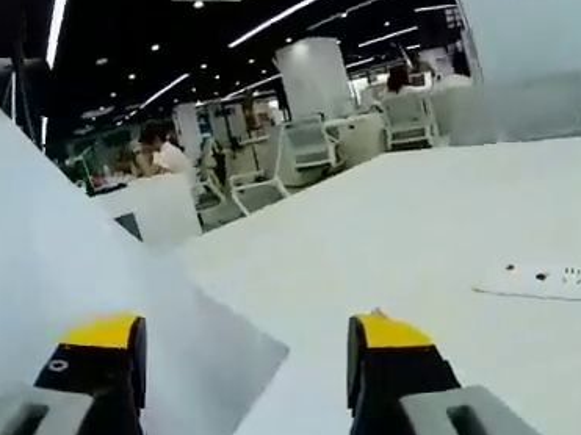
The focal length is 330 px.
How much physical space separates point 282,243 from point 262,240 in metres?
0.04

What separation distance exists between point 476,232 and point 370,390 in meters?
0.30

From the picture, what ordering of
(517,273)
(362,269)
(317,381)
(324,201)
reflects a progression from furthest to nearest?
(324,201) → (362,269) → (517,273) → (317,381)

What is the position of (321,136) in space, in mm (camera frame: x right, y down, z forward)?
(341, -843, 3414)

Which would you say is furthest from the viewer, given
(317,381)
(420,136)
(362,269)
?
(420,136)

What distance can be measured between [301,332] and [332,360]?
4.6 centimetres

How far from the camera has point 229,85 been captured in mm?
4722

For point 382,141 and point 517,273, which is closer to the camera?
point 517,273

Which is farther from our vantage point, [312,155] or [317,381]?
[312,155]

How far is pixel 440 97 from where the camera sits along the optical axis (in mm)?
1827

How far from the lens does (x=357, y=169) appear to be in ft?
2.66

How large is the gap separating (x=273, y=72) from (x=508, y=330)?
5161mm

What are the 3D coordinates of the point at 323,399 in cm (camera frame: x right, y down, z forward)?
(2.3, 11.3, 18.1)

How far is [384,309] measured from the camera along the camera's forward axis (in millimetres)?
258

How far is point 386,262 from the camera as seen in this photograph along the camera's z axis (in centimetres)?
33.3

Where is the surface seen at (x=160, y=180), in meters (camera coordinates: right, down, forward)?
(-0.797, -0.216, 1.911)

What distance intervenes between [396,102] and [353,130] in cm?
58.5

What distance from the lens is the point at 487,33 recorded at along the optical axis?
0.76m

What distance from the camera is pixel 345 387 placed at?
18.8cm

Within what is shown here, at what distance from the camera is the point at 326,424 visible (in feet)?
0.53

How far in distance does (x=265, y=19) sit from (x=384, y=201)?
15.248ft

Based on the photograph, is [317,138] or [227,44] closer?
[317,138]

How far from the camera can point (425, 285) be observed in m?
0.27
